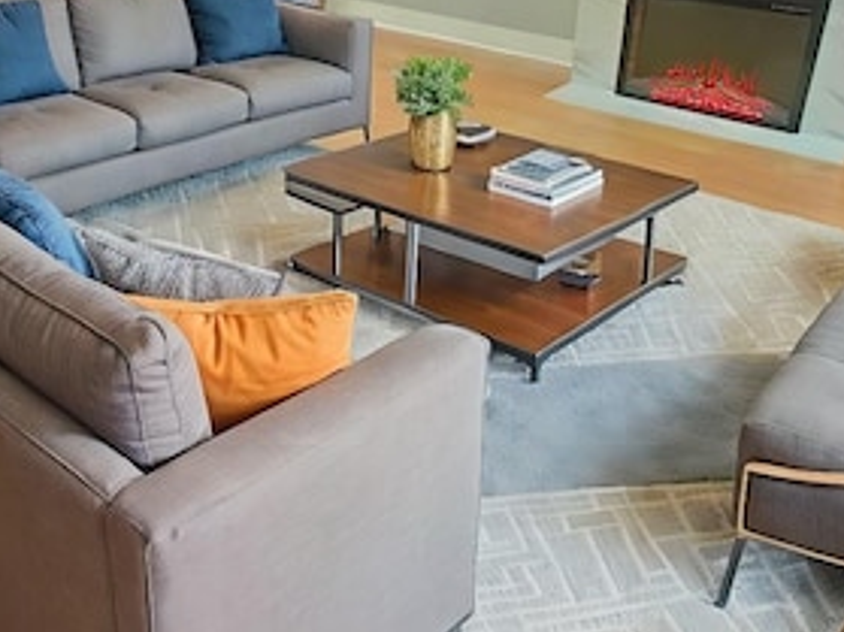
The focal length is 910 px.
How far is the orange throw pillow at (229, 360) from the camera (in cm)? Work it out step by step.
Endpoints: (129, 302), (356, 296)
True size ≈ 33.0 cm
Apparent size = √((356 - 129)² + (302 - 296)²) = 227 px
Depth = focal length × true size / apparent size = 910 × 33.0 / 227 = 132.3 cm
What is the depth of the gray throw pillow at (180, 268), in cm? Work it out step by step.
Endpoints: (84, 251), (284, 285)
True size ≈ 34.4 cm
Apparent size = √((284 - 84)² + (285 - 251)²) = 203 px
Depth = focal length × true size / apparent size = 910 × 34.4 / 203 = 154.2 cm
